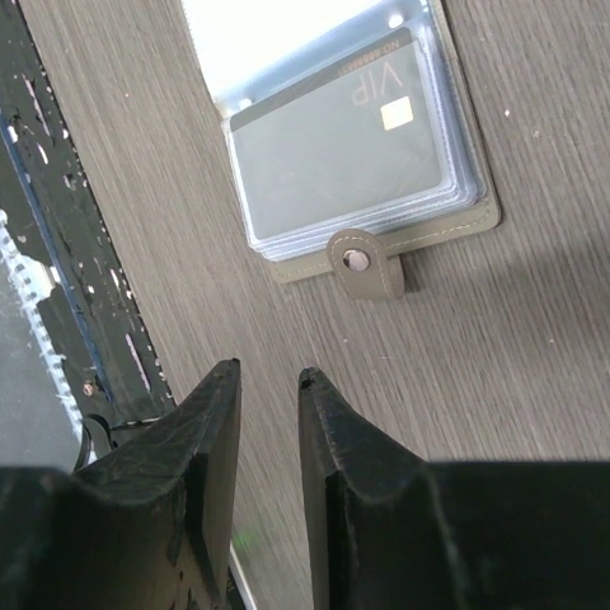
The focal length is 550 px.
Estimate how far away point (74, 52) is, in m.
0.30
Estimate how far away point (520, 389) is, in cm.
20.2
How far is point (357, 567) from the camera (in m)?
0.06
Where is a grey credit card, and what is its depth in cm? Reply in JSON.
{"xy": [334, 142], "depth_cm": 20.3}
